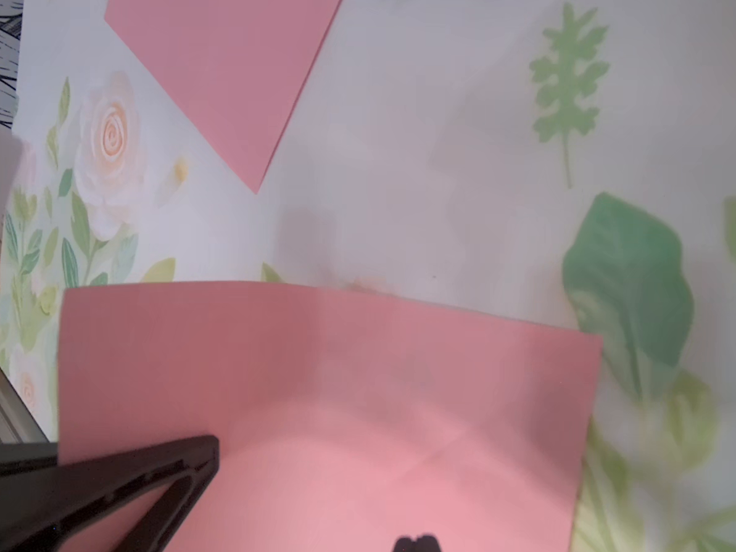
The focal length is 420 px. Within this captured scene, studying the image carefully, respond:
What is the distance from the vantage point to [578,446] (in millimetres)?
113

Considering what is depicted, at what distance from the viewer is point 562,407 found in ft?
0.381

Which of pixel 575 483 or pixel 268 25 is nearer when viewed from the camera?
pixel 575 483

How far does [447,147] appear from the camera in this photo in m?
0.142

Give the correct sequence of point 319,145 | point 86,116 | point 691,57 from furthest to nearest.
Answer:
point 86,116 > point 319,145 > point 691,57

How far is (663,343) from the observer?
0.101 m

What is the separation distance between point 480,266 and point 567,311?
0.030 metres

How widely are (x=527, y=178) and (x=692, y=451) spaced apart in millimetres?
85

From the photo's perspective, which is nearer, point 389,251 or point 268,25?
point 389,251

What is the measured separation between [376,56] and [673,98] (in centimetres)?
10.1

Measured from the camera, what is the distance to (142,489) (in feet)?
0.429

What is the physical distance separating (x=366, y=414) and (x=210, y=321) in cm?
6.5

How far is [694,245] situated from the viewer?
98mm

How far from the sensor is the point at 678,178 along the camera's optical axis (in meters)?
0.101

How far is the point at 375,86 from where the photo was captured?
161mm

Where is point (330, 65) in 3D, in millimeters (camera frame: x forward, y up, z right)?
(176, 78, -13)

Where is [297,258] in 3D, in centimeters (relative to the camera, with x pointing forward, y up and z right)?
(18.3, 0.6, -2.9)

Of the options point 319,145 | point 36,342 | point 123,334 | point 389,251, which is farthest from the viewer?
point 36,342

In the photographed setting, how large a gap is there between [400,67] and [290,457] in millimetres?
149

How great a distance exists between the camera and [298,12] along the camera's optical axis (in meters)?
0.187

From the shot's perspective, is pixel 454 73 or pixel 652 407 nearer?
pixel 652 407

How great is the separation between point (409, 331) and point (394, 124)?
7.0 cm

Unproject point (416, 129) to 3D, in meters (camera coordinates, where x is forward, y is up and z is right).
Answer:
(0.149, 0.047, 0.018)
